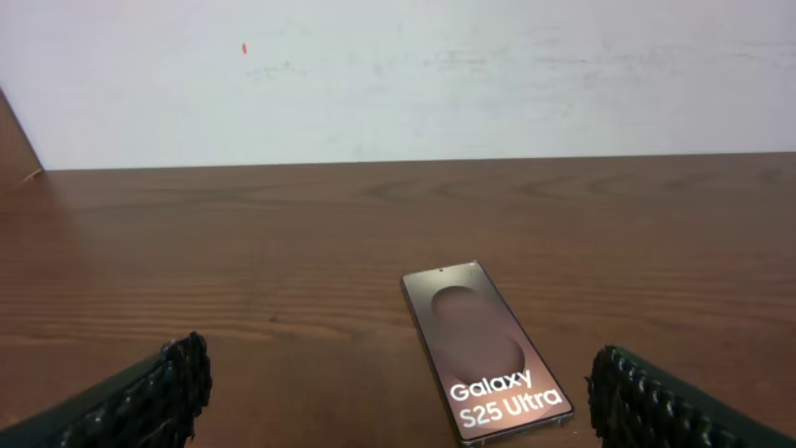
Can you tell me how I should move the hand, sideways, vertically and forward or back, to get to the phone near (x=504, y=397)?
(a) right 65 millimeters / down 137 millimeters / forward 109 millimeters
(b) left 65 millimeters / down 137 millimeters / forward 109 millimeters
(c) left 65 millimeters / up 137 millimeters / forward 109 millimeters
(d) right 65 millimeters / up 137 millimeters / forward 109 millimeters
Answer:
(a) right 65 millimeters / down 137 millimeters / forward 109 millimeters
